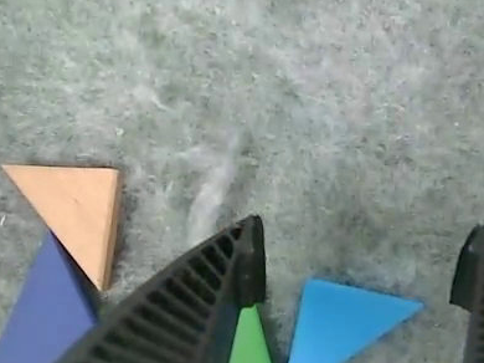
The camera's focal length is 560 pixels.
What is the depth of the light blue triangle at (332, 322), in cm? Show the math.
Real size ~ 2.4 cm
Opposite edges: (305, 284), (355, 354)
Apparent size = sqrt((355 - 305)**2 + (354 - 284)**2) = 86 px
Depth = focal length * real size / apparent size = 560 * 2.4 / 86 = 15.6 cm
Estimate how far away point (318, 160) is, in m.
0.184
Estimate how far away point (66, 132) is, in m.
0.183
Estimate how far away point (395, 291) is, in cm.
17.5
